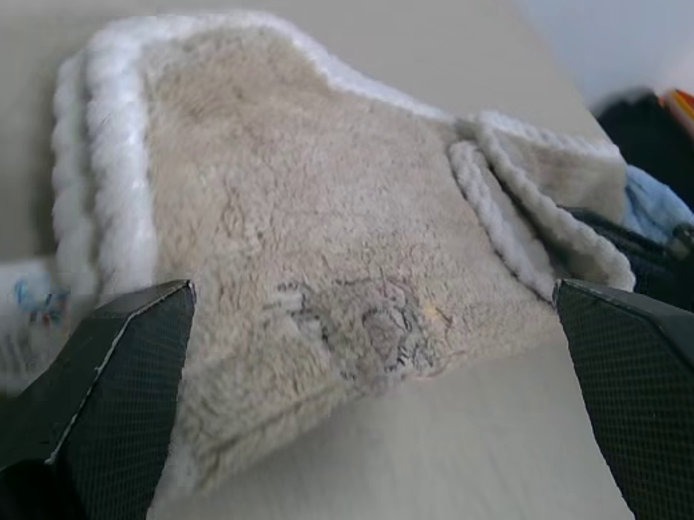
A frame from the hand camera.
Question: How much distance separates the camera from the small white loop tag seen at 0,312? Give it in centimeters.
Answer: around 8.2cm

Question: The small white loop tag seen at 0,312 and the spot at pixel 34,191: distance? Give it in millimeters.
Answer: around 25mm

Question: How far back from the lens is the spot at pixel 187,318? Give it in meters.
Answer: around 0.092m

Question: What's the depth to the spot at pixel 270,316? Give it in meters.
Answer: around 0.106m

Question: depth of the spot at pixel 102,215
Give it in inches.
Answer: around 3.6in

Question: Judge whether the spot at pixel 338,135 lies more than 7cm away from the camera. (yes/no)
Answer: yes

